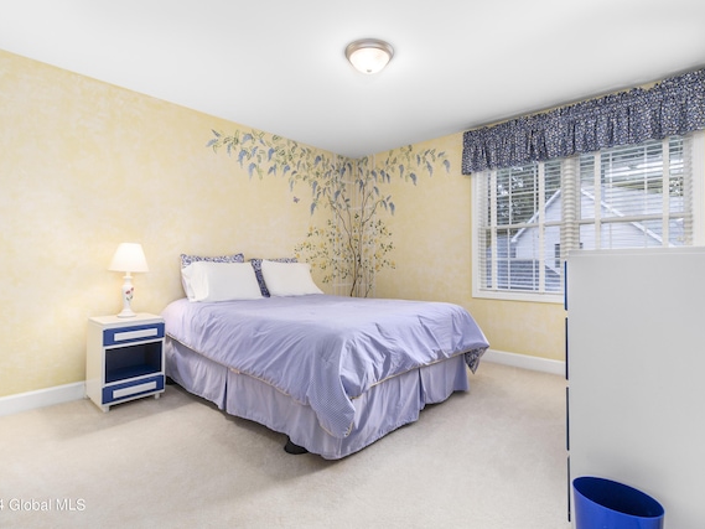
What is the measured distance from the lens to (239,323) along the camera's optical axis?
8.29ft

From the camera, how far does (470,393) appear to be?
3.00 m

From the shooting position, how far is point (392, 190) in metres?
4.84

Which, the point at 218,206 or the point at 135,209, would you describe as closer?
the point at 135,209

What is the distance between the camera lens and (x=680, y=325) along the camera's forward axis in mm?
1192

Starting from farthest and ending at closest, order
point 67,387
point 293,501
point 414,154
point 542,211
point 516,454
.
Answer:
point 414,154 > point 542,211 > point 67,387 > point 516,454 > point 293,501

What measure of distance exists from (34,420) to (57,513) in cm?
127

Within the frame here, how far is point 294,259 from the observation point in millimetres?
4396

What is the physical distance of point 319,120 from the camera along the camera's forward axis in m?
3.86

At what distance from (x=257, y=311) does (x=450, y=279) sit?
2411 mm

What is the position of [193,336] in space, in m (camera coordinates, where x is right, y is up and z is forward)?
(-1.21, -0.55, 2.85)

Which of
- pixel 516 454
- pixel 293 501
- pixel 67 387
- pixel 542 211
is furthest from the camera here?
pixel 542 211

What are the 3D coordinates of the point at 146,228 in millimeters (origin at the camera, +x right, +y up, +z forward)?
(-1819, 318, 3306)

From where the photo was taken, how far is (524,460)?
199cm

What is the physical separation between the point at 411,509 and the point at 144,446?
5.09 ft

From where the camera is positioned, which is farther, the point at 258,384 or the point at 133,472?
the point at 258,384

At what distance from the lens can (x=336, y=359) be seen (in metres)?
1.91

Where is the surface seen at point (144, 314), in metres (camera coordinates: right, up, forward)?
(-1.75, -0.42, 3.14)

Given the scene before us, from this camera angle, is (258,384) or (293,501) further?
(258,384)

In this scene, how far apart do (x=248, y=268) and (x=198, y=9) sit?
2149mm

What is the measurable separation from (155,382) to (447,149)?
3.72 meters

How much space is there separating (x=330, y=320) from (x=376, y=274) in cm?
282

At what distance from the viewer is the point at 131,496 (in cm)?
169
